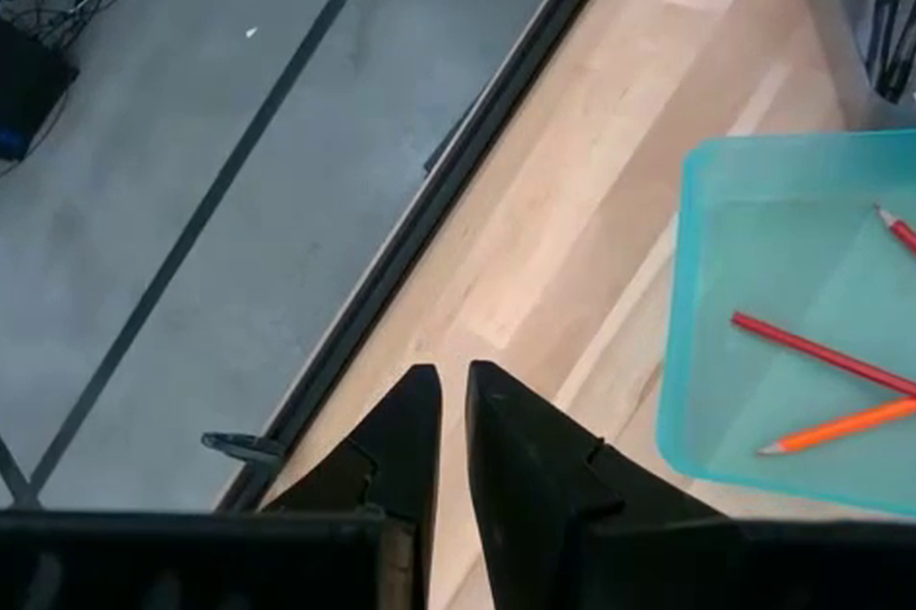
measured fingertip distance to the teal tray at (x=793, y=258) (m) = 0.36
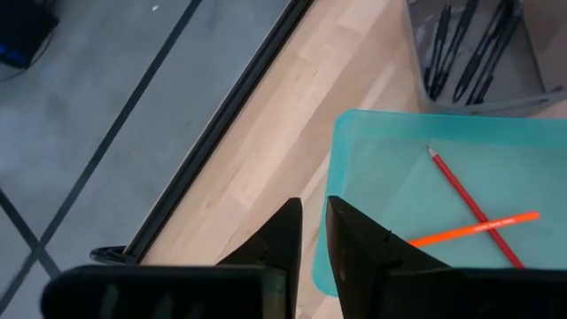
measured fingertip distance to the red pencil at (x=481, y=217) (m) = 0.28
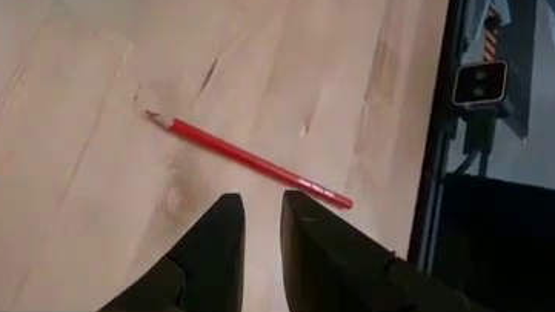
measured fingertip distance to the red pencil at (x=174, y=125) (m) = 0.18
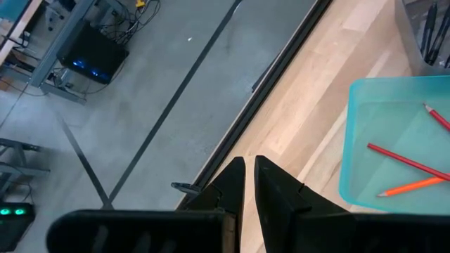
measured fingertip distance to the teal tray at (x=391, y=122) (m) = 0.36
